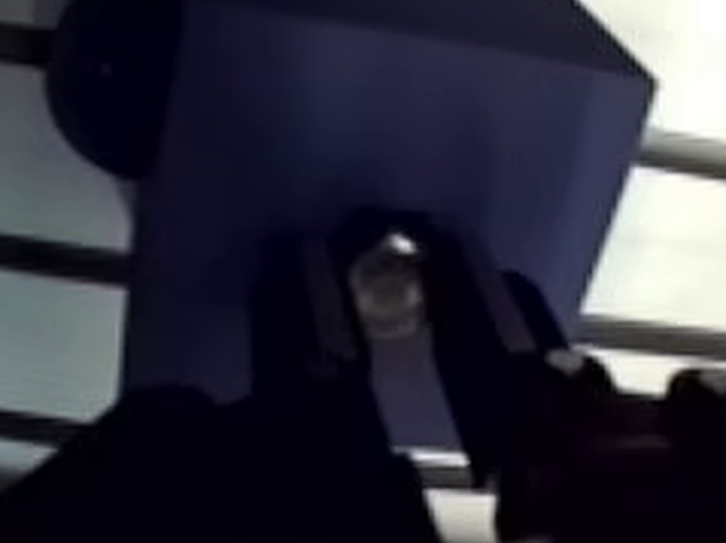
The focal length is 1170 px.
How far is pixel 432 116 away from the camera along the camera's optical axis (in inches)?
6.85

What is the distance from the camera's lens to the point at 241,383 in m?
0.192

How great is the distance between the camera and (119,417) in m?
0.128

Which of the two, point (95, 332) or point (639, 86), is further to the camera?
point (95, 332)

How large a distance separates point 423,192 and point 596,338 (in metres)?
0.126

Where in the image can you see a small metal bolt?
[384, 277]

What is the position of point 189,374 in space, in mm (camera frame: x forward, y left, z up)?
(189, 28, -17)

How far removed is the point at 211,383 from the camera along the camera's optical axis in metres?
0.191

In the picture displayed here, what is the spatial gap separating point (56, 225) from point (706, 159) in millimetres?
154

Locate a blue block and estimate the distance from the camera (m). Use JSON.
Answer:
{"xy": [381, 95], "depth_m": 0.171}

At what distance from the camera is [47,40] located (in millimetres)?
237

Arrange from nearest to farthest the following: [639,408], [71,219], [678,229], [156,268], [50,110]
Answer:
[639,408] → [156,268] → [50,110] → [71,219] → [678,229]

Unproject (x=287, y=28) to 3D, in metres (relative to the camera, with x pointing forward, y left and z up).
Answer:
(0.165, 0.011, 0.035)

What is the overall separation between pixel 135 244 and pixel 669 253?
14.8 centimetres

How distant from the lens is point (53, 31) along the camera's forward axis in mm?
234

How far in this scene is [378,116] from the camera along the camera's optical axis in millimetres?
173

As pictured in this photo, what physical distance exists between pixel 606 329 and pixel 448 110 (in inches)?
5.22

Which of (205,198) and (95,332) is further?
(95,332)

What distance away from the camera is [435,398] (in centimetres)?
18.8
